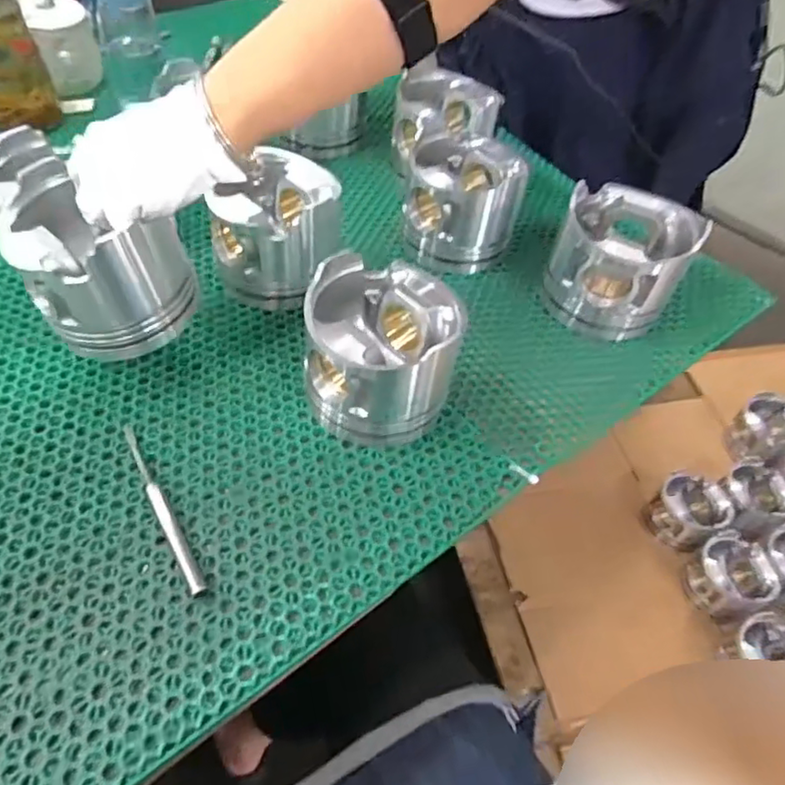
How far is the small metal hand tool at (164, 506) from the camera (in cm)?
42.4
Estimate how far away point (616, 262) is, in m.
0.510
